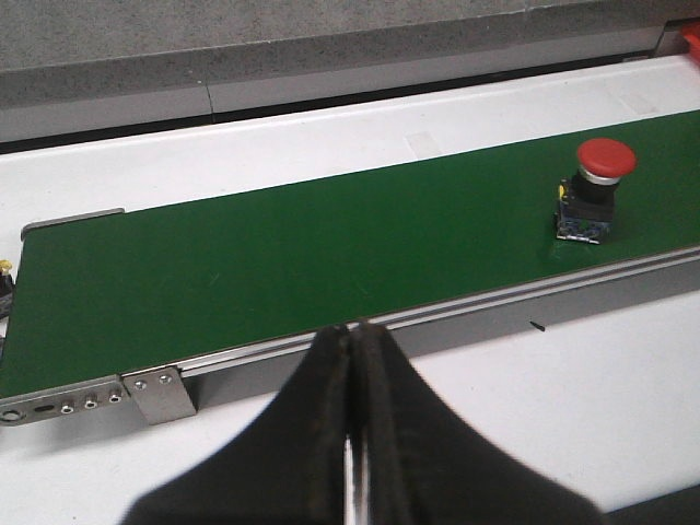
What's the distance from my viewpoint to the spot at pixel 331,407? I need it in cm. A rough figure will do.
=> About 8 cm from the camera.
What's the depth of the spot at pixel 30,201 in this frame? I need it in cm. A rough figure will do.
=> 54 cm or so.
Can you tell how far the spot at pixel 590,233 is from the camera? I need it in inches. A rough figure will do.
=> I'd say 16 in.
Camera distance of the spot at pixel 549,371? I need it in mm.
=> 413 mm.
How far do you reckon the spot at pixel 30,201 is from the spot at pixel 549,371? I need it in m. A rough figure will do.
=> Estimated: 0.51 m.
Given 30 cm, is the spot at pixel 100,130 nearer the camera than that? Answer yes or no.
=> No
